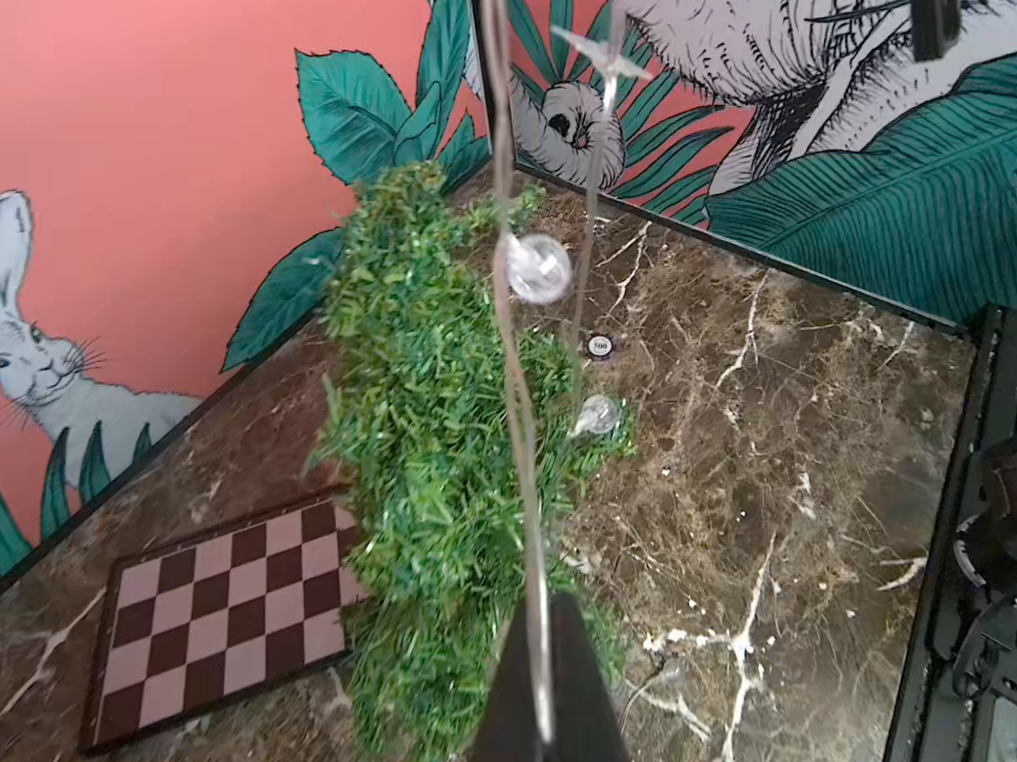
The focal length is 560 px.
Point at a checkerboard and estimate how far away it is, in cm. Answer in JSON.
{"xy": [224, 603], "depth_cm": 48.8}
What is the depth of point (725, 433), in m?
0.59
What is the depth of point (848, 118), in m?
0.63
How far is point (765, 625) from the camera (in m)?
0.47
